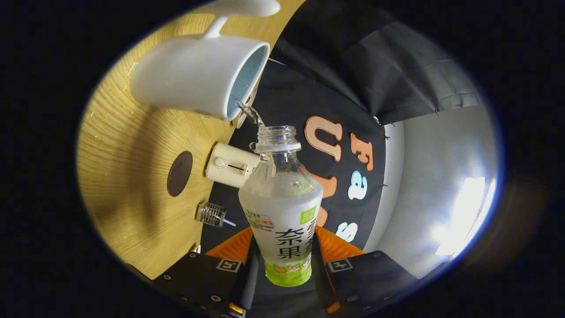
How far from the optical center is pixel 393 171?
1634 mm

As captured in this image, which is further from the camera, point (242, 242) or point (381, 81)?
point (381, 81)

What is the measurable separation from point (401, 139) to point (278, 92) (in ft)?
7.826

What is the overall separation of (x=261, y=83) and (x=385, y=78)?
91.3cm

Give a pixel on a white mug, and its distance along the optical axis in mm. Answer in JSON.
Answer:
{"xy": [194, 81], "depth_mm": 41}

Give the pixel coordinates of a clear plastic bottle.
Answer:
[282,198]

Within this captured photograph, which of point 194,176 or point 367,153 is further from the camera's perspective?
point 367,153

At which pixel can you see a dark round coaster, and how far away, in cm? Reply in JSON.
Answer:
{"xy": [179, 173], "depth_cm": 17.9}

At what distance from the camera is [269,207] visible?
0.252 feet

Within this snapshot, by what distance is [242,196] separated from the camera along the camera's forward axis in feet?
0.279

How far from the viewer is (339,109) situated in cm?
96.7

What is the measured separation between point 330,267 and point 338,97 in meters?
1.219

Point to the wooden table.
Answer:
(128, 185)

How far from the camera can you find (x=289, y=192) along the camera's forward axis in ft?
0.261

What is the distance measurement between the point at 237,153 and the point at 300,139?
1.582 feet

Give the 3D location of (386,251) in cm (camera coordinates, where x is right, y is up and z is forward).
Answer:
(170.2, -169.1, 154.3)

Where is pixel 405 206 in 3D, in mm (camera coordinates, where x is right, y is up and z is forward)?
(1939, -788, 1652)

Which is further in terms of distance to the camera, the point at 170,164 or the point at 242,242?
the point at 170,164

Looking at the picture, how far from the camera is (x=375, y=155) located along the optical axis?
1.146m

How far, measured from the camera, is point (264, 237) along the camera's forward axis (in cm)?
9.1

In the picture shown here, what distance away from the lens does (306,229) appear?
0.293ft
